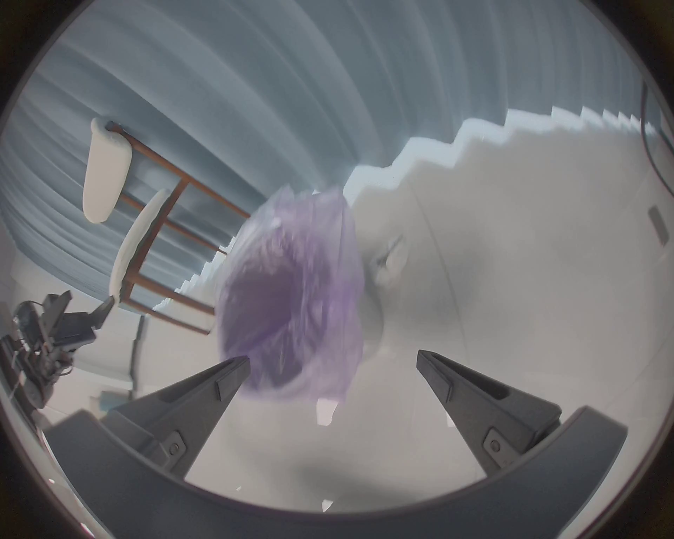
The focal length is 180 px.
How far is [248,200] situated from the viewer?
0.628 metres

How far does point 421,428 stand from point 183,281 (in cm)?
144.3

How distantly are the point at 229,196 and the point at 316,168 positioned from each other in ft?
1.111

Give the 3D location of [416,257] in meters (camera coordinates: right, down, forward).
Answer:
(0.178, -0.028, 0.384)

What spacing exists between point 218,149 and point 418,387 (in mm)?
736

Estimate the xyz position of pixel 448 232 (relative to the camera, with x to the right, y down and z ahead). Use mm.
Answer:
(247, -83, 355)

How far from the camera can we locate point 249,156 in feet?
1.502

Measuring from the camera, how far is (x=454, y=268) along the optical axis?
0.331 meters

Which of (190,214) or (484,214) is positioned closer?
(484,214)

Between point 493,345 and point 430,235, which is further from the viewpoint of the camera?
point 430,235

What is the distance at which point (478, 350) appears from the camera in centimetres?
24.6

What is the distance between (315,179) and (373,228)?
32.5 cm

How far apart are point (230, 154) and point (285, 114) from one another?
20.9 cm

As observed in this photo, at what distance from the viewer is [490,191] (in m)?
0.317

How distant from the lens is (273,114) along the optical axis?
1.067 ft

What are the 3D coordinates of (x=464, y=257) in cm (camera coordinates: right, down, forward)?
(26.1, -2.6, 32.2)

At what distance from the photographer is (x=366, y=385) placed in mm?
328

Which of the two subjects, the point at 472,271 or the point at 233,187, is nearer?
the point at 472,271

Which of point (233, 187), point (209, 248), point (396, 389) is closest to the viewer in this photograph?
point (396, 389)

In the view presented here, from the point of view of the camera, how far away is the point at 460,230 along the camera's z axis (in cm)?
33.9

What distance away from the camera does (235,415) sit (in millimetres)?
461

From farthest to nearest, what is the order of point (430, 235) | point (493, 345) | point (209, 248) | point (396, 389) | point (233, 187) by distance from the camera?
point (209, 248)
point (233, 187)
point (430, 235)
point (396, 389)
point (493, 345)

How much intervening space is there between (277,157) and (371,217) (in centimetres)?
35.9
